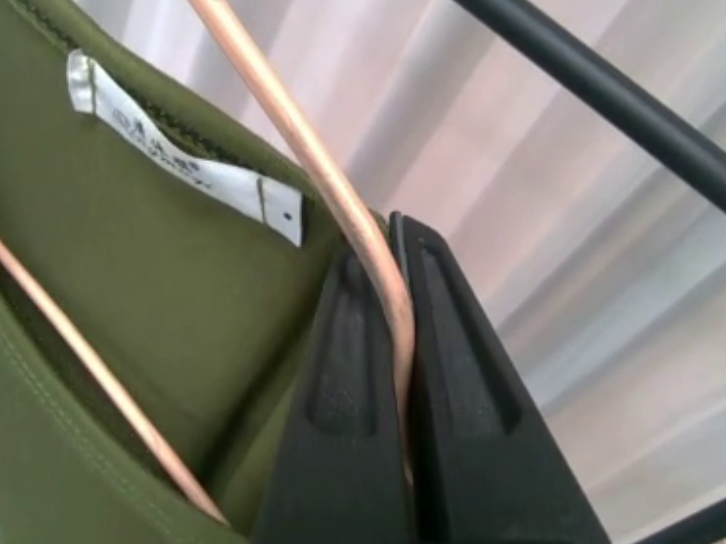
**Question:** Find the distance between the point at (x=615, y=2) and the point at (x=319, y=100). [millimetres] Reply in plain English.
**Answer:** The segment joining the point at (x=615, y=2) and the point at (x=319, y=100) has a length of 601 millimetres.

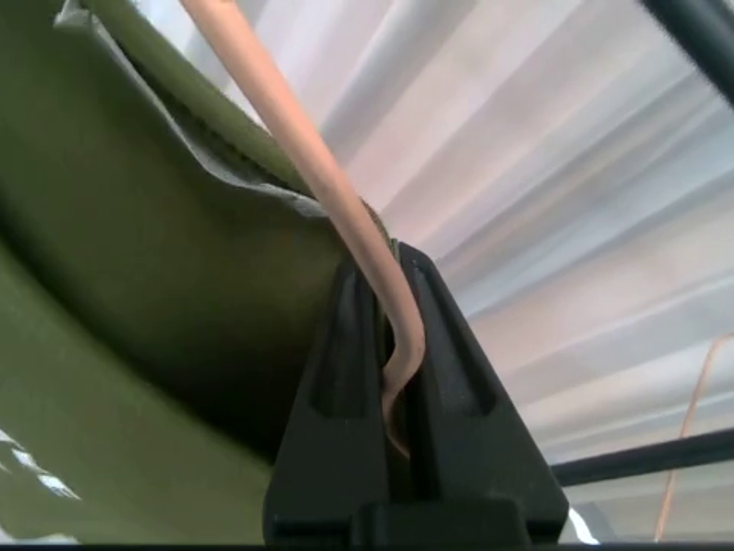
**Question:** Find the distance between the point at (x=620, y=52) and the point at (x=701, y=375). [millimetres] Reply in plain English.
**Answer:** The segment joining the point at (x=620, y=52) and the point at (x=701, y=375) has a length of 686 millimetres.

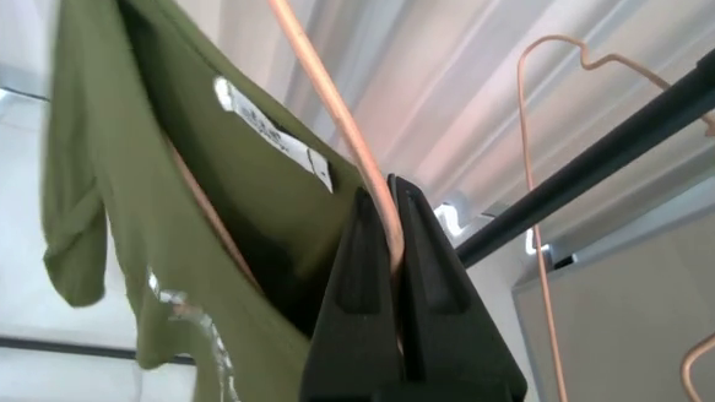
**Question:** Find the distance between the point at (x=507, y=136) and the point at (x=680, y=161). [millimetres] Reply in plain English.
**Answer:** The segment joining the point at (x=507, y=136) and the point at (x=680, y=161) has a length of 548 millimetres.

